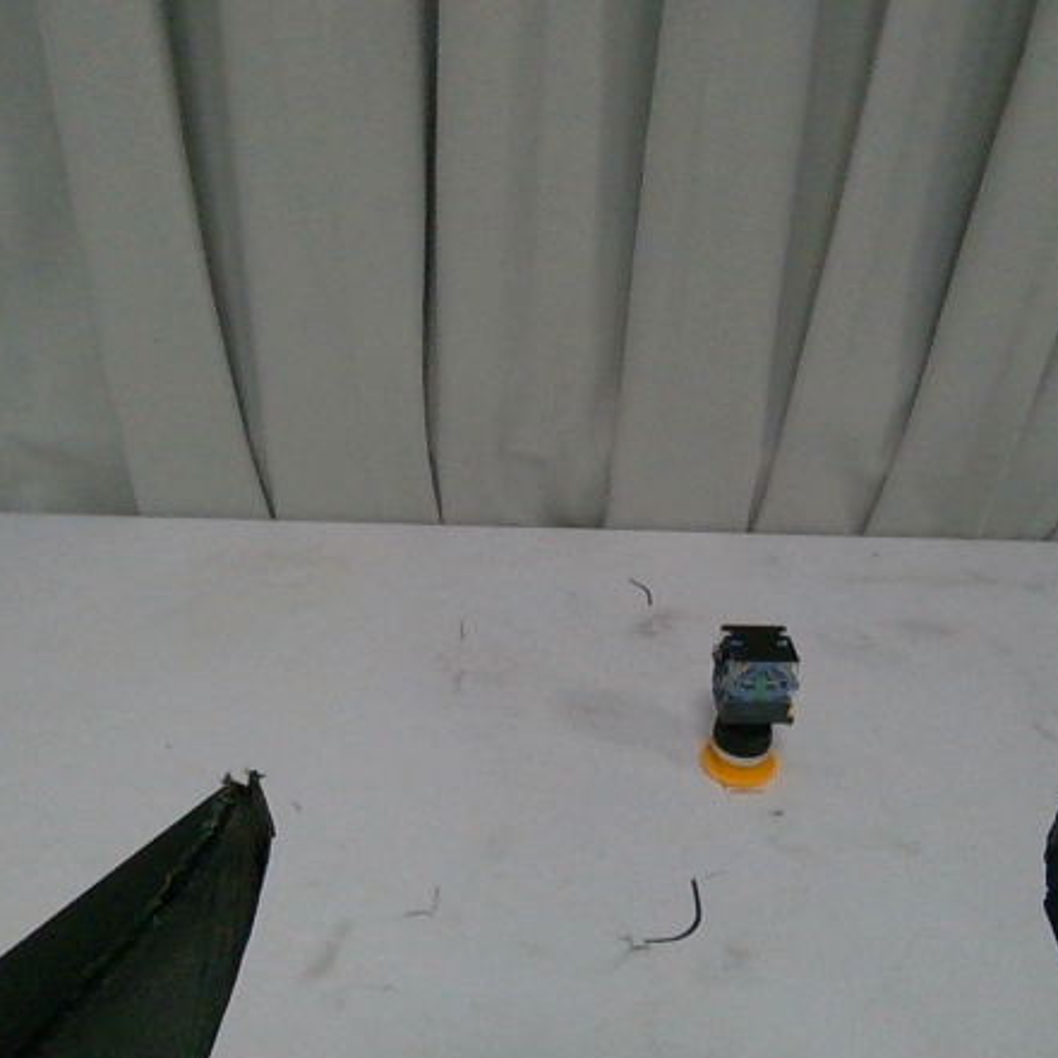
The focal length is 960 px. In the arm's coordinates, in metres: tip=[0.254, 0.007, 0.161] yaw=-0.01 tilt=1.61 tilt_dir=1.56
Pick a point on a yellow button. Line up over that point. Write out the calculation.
Yellow button: pixel (752, 701)
Going straight down, the gripper lands: below the picture
Error right in the picture ≈ 0.090 m
Error up in the picture ≈ 0.293 m
Picture right, in the arm's axes = (cos(yaw), sin(yaw)) = (cos(-0.01), sin(-0.01)) = (1.000, -0.010)
Picture up, in the arm's axes = (-sin(yaw), cos(yaw)) = (0.010, 1.000)
Move = error right × picture right + error up × picture up = 0.090 × (1.000, -0.010) + 0.293 × (0.010, 1.000) = (0.093, 0.292) m
New position = tip + move = (0.254, 0.007) + (0.093, 0.292) = (0.347, 0.299) m
Distance to move = √(0.093² + 0.292²) = 0.306 m
Lined up before moving (within 0.02 m)? 0.306 ≥ 0.02, so no
